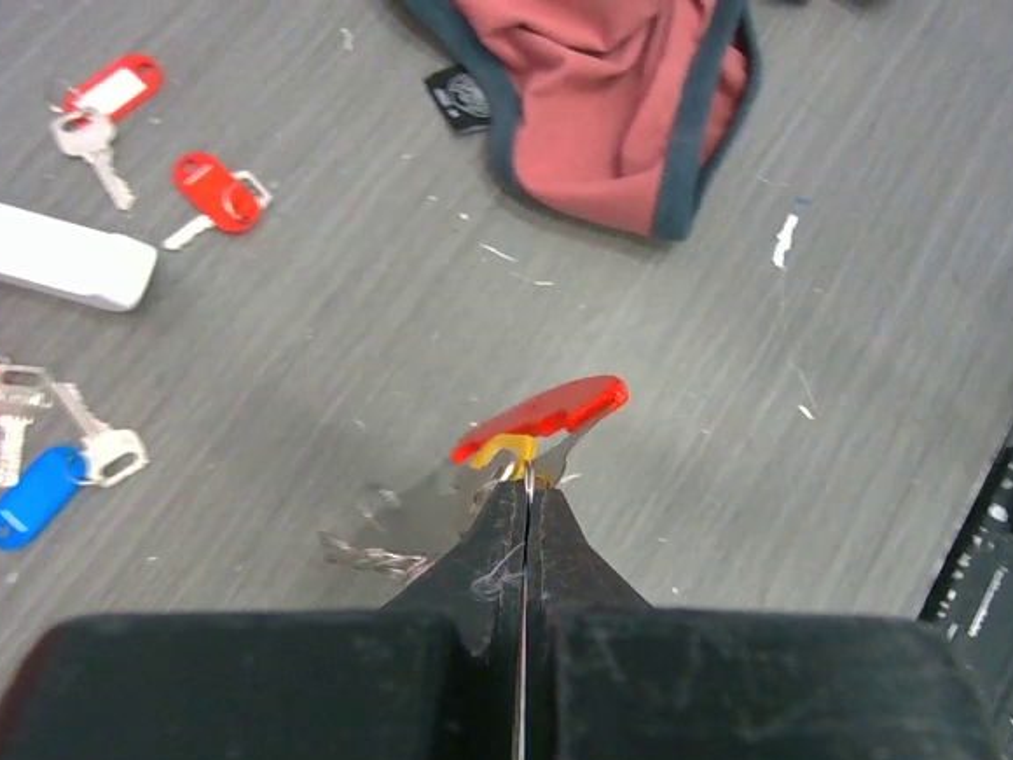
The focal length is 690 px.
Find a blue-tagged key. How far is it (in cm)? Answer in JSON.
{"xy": [53, 479], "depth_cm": 28.2}
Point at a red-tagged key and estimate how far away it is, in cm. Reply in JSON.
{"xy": [131, 79], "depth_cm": 32.2}
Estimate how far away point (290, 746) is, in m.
0.03
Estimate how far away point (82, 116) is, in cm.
31.5
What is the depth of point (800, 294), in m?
0.35
